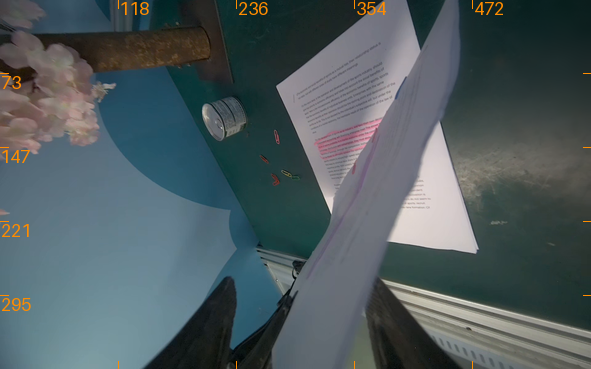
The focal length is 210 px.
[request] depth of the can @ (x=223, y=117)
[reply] The distance from the camera to the can @ (x=223, y=117) comes out to 0.419 m.
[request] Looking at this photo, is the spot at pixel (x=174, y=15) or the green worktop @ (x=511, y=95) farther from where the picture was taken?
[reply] Of the spot at pixel (x=174, y=15) and the green worktop @ (x=511, y=95), the more distant from the viewpoint is the spot at pixel (x=174, y=15).
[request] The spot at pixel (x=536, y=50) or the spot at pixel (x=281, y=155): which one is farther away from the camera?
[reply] Between the spot at pixel (x=536, y=50) and the spot at pixel (x=281, y=155), the greater distance from the camera belongs to the spot at pixel (x=281, y=155).
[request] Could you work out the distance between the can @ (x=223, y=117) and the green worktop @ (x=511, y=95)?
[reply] Between the can @ (x=223, y=117) and the green worktop @ (x=511, y=95), the distance is 0.414 m.
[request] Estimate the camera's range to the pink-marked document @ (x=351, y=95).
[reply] The camera depth at the pink-marked document @ (x=351, y=95) is 0.282 m.
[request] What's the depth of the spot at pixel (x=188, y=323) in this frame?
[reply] The range from the camera to the spot at pixel (x=188, y=323) is 0.067 m.
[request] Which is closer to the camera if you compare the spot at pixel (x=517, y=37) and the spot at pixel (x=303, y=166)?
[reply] Looking at the spot at pixel (x=517, y=37) and the spot at pixel (x=303, y=166), the camera sits closer to the spot at pixel (x=517, y=37).
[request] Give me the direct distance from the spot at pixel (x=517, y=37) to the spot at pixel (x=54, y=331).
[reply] The real-world distance between the spot at pixel (x=517, y=37) and the spot at pixel (x=54, y=331) is approximately 0.881 m.
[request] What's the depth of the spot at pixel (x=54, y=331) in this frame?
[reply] The distance from the camera to the spot at pixel (x=54, y=331) is 0.456 m.
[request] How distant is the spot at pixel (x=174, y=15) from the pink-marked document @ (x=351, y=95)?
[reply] The actual distance between the pink-marked document @ (x=351, y=95) and the spot at pixel (x=174, y=15) is close to 0.463 m.
